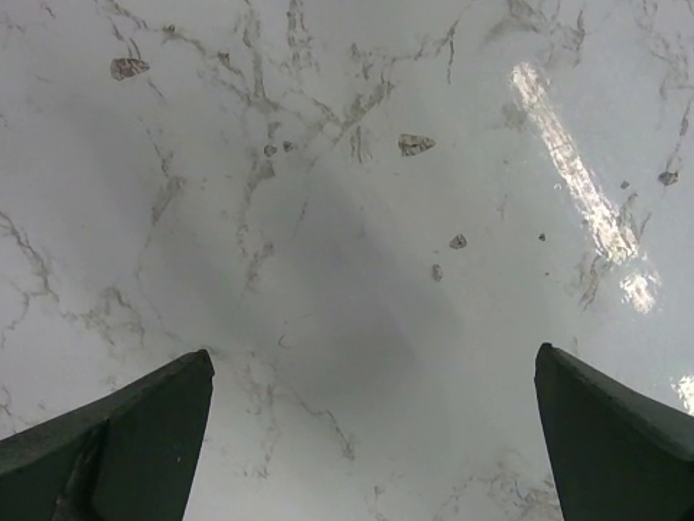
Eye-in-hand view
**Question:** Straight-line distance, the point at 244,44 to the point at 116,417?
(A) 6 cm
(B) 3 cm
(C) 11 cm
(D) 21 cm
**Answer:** (C)

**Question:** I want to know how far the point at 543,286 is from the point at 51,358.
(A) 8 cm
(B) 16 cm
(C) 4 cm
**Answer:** (B)

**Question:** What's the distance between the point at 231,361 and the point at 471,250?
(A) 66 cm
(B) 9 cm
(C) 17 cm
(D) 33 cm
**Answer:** (B)

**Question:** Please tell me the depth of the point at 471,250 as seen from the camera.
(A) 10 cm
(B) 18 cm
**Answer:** (B)

